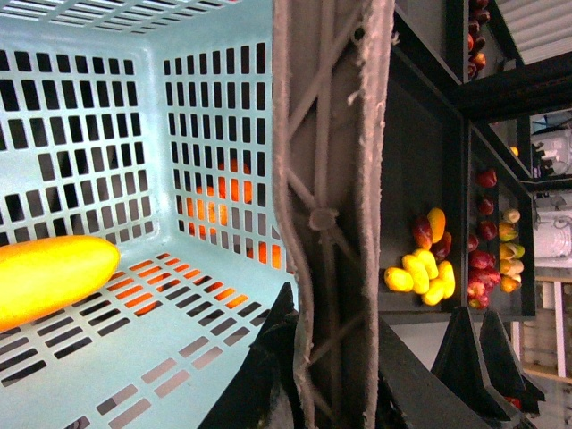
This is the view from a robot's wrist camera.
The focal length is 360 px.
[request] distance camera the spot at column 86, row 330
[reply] About 261 millimeters from the camera.
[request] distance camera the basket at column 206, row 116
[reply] About 306 millimeters from the camera.
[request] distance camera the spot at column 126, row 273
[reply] About 316 millimeters from the camera.
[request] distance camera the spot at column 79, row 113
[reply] About 290 millimeters from the camera.
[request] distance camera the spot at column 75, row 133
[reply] About 292 millimeters from the camera.
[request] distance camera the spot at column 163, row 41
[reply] About 296 millimeters from the camera.
